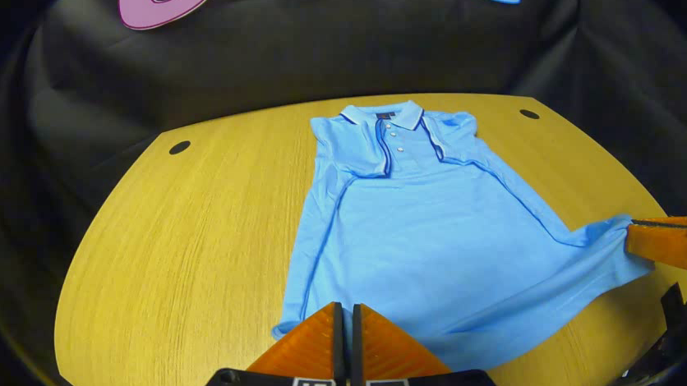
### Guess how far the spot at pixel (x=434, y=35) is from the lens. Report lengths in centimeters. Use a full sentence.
In this image, the depth of the spot at pixel (x=434, y=35) is roughly 47.1 cm.

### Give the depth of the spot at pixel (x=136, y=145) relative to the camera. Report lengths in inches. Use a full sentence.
In camera coordinates, the spot at pixel (x=136, y=145) has a depth of 22.1 in.

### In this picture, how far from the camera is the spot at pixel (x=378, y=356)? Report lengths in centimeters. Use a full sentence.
The camera is separated from the spot at pixel (x=378, y=356) by 8.5 cm.

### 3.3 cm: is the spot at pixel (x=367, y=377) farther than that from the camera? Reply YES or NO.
YES

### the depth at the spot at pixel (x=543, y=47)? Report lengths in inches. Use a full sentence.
The estimated depth of the spot at pixel (x=543, y=47) from the camera is 18.6 in.

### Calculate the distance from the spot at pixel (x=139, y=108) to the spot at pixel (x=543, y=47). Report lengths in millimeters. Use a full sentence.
The segment joining the spot at pixel (x=139, y=108) and the spot at pixel (x=543, y=47) has a length of 1132 mm.

